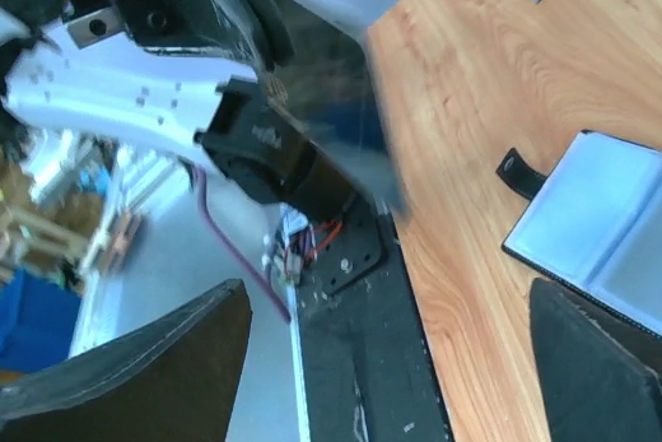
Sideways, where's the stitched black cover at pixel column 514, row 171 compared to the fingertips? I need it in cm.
9.4 centimeters right or so.
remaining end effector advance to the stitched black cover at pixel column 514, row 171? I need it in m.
The stitched black cover at pixel column 514, row 171 is 0.192 meters ahead.
